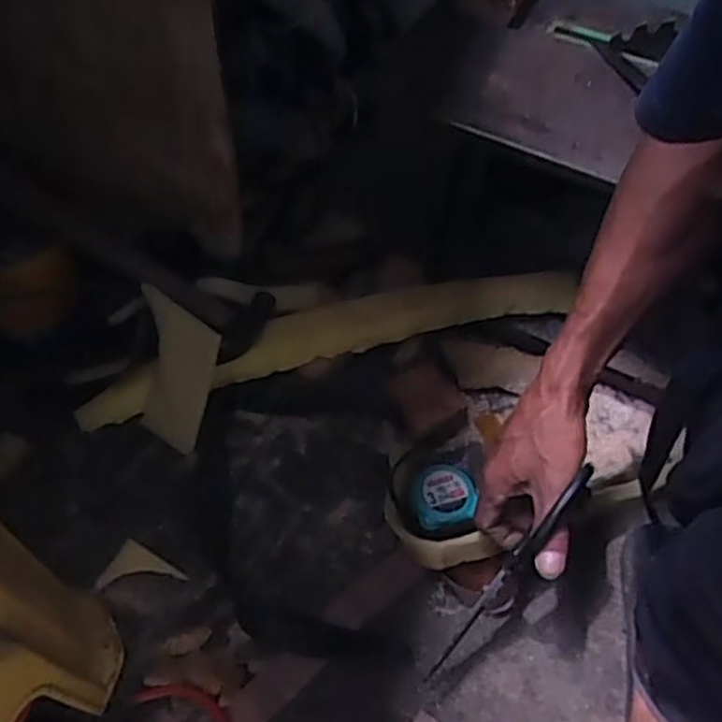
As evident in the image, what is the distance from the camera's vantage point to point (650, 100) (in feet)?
1.179

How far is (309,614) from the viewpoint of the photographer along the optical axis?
1.933ft

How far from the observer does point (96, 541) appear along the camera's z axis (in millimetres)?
617

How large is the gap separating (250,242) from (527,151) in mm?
285

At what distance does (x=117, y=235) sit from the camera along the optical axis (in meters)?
0.693

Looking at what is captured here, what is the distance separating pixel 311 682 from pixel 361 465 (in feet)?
0.636

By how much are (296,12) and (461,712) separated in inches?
22.65

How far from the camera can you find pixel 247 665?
0.560 m

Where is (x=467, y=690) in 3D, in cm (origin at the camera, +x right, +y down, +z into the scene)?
(8.1, 25.2, 56.2)

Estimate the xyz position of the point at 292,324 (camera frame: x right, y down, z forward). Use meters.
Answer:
(-0.066, -0.035, 0.703)

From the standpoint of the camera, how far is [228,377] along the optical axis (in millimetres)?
696

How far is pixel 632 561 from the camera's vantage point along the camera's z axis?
62.0cm

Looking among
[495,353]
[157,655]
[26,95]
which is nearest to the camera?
[157,655]

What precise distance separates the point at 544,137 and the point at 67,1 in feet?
1.280

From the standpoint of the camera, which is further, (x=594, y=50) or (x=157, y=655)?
(x=594, y=50)

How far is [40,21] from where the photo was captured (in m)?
0.592

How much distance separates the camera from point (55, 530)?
61.5cm

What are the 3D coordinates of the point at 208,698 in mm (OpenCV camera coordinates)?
(-111, 244, 533)

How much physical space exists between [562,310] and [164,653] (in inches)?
19.98

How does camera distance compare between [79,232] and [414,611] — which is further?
[79,232]

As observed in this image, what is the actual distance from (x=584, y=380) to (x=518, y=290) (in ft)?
0.870

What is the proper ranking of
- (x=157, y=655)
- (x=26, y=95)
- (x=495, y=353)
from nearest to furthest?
(x=157, y=655)
(x=26, y=95)
(x=495, y=353)

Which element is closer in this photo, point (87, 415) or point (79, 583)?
point (79, 583)
